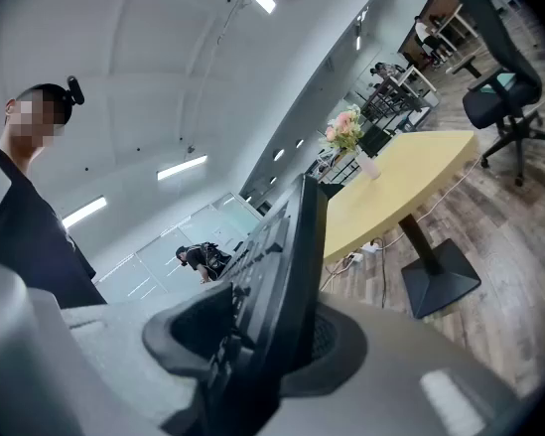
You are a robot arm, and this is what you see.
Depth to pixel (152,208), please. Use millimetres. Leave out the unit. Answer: 3508
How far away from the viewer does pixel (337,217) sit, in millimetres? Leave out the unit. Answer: 683
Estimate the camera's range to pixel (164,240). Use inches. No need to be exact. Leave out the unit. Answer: 125
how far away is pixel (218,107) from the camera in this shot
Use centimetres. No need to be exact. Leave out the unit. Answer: 321
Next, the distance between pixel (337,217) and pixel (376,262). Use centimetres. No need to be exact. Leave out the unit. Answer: 95
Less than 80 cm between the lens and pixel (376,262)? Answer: nope
